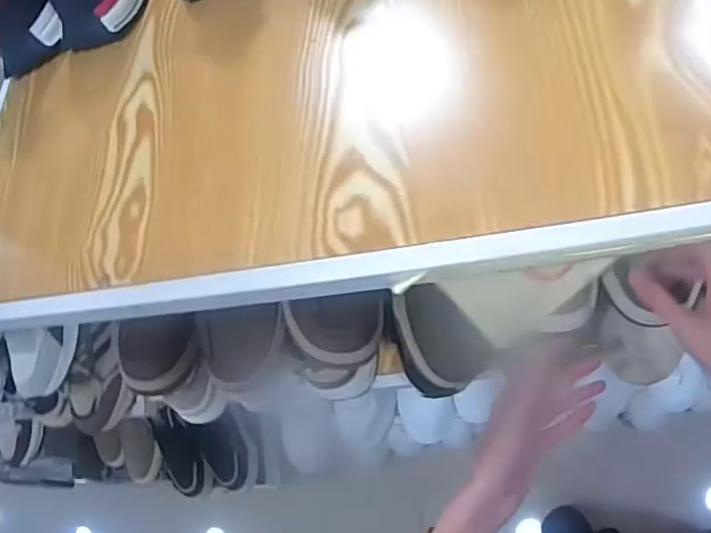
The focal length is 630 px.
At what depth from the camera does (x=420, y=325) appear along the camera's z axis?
0.640 m

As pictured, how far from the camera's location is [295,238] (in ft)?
1.301

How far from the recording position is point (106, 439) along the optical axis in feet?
4.131

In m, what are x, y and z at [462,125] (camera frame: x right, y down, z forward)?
(0.067, -0.089, 0.385)

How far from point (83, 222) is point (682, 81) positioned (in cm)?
45.1

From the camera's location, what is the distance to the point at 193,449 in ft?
3.895

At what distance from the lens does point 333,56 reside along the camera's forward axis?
0.434 metres

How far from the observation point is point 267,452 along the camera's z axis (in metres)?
1.221

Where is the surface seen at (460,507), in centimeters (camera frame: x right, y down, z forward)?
(6.9, 18.0, 43.8)

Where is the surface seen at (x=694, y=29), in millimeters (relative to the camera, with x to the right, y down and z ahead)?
(219, -157, 349)

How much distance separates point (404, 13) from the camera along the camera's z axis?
42.9 centimetres

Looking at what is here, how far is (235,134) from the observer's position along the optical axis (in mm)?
440

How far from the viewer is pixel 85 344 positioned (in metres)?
0.802
